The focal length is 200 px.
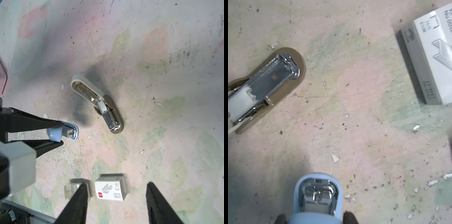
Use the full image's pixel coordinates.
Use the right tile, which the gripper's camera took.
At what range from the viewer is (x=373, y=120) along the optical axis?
151 millimetres

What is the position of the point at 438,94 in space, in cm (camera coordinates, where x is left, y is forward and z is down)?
(-6.2, 13.7, -1.0)

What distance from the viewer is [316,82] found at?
0.145m

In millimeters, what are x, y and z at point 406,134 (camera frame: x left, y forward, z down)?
(-48, 154, 16)

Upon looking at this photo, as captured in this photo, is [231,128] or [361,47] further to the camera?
[361,47]

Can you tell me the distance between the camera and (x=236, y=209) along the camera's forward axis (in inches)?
5.90

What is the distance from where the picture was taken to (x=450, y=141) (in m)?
0.157

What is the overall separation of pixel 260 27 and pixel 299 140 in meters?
0.084

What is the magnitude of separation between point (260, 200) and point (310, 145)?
5.8 cm

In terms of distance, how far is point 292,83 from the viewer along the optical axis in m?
0.140

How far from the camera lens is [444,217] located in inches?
6.39

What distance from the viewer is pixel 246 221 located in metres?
0.152

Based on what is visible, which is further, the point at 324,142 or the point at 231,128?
the point at 324,142

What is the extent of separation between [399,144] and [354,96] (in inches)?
1.85

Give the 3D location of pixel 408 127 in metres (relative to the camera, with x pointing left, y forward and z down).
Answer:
(-0.049, 0.153, 0.011)

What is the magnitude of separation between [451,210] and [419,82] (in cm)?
9.3

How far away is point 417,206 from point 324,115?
95 millimetres

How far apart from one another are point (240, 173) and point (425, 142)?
0.142 metres

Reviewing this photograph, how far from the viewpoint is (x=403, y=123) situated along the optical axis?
0.153m

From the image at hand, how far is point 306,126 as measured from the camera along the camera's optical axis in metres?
0.147
